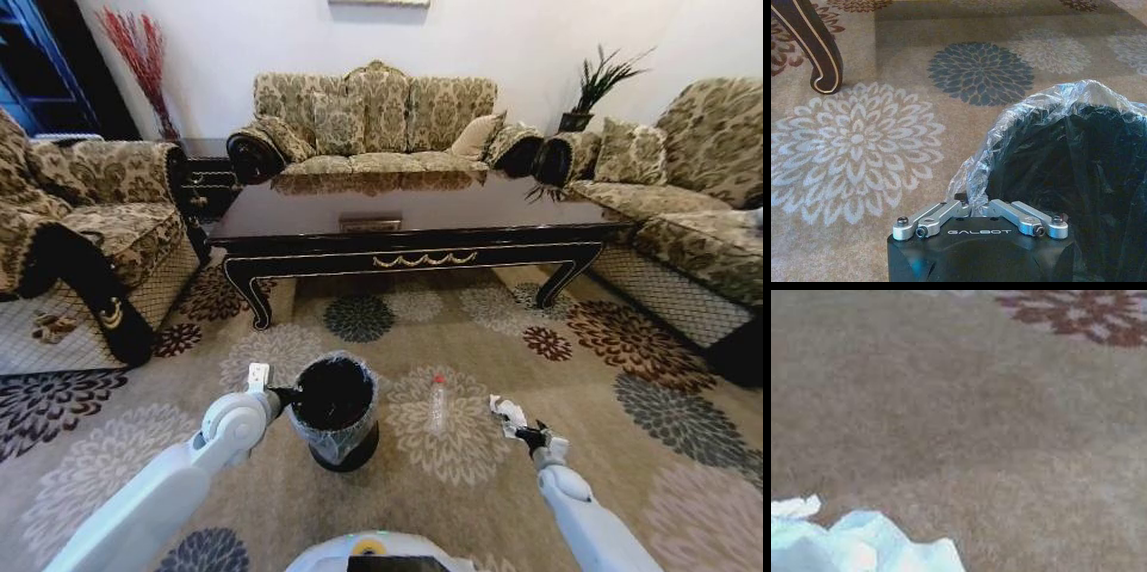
Is the spot at (803,322) farther from the camera than the spot at (1131,413), or is it the other way around? The spot at (803,322).
How far is the spot at (796,334) from me, looking through this camera? Answer in millimeters. ~520 mm.
depth from camera for the spot at (996,422)
Answer in millimeters. ~427 mm.
Along the viewing direction, how far away is the spot at (973,435)? Answer in millimeters. ~409 mm.
is the camera less than 1200 mm away from the spot at (960,341)
Yes or no? Yes.
Based on this photo, what's the distance between the spot at (923,363) and the spot at (803,322)? Answer in millimeters. ~136 mm.
Compute the depth of the spot at (923,363) in camera coordinates. Answer in millimeters. ~498 mm.
